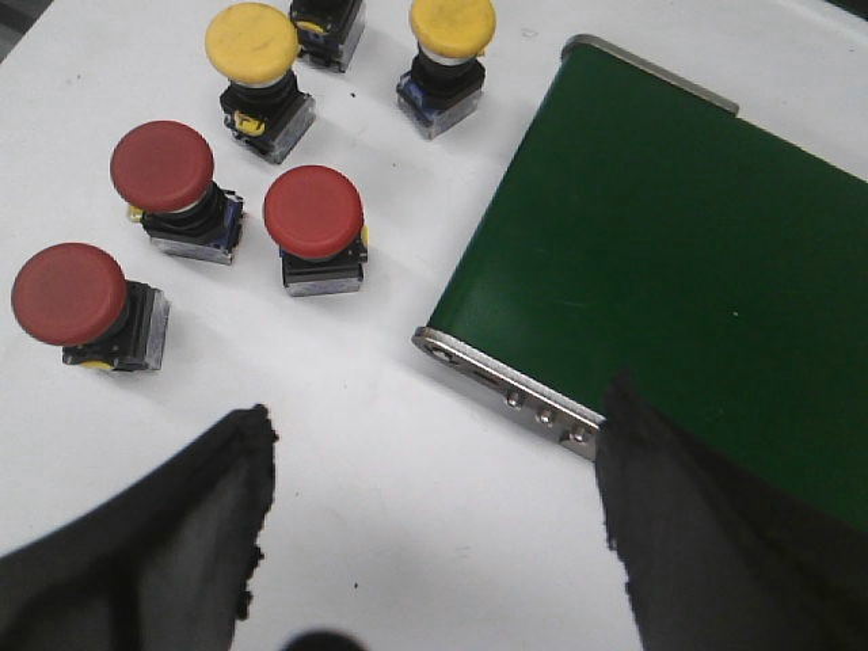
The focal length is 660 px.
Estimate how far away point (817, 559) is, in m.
0.07
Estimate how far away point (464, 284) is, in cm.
26.6
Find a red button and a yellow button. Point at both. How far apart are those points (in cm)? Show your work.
Red button: pixel (71, 288), depth ≈ 24.2 cm
Yellow button: pixel (251, 40), depth ≈ 28.0 cm
Difference across the image ≈ 11.8 cm
Depth difference = 28.0 - 24.2 = 3.8 cm
Distance = sqrt(difference across the image^2 + depth difference^2) = sqrt(11.8^2 + 3.8^2) = 12.4 cm
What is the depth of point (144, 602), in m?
0.08
